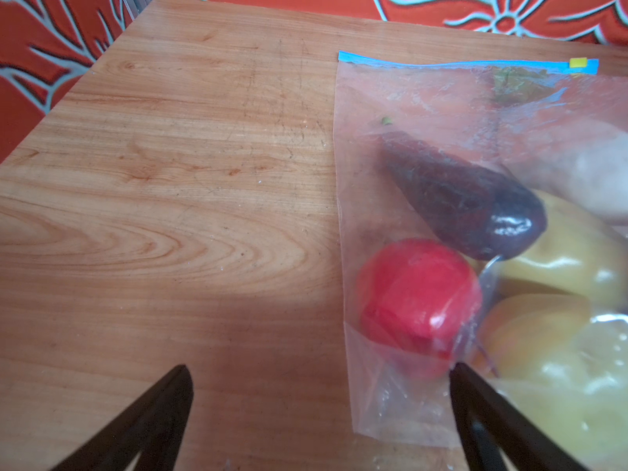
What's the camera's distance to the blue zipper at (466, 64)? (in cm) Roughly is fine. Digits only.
30
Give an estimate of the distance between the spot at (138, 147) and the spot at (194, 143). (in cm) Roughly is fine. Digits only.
5
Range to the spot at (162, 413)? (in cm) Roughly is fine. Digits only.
8
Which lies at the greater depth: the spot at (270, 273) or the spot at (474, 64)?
spot at (474, 64)
